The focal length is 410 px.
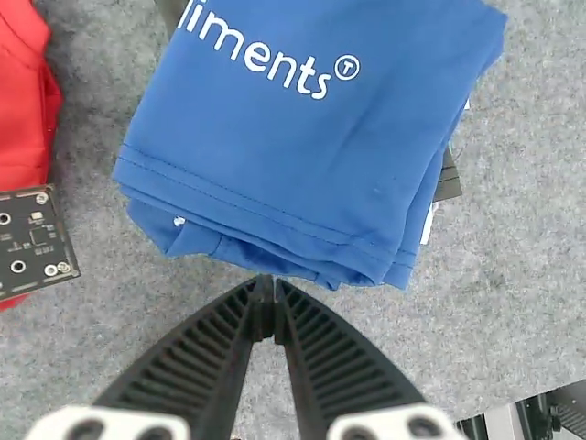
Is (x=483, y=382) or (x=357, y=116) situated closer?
(x=357, y=116)

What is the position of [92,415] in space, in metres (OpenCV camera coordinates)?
(-0.036, 0.034, 0.072)

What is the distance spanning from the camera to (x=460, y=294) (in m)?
0.32

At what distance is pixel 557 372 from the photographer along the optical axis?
33.9cm

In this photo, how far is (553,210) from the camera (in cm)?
32.6

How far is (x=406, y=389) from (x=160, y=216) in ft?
0.52

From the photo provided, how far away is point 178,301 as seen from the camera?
27.2 centimetres

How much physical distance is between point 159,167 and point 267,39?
81 millimetres

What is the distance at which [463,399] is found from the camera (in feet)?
1.06

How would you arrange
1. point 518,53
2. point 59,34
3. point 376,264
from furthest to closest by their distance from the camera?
point 518,53 > point 59,34 > point 376,264

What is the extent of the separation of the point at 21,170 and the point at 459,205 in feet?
0.95

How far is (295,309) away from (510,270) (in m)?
0.26

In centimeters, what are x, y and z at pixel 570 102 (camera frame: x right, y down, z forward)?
(20.8, -9.1, 32.0)

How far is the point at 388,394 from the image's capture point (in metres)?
0.09

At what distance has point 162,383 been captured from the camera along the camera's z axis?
3.35 inches

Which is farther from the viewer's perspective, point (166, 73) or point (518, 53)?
point (518, 53)

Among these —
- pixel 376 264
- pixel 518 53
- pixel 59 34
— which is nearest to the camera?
pixel 376 264

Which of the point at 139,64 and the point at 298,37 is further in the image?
the point at 139,64

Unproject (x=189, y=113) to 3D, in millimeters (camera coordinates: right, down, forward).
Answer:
(-53, -51, 196)

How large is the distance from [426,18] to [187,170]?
0.14 meters

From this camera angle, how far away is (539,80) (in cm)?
31.3

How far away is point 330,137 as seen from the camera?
0.21 meters

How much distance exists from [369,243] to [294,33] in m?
0.11
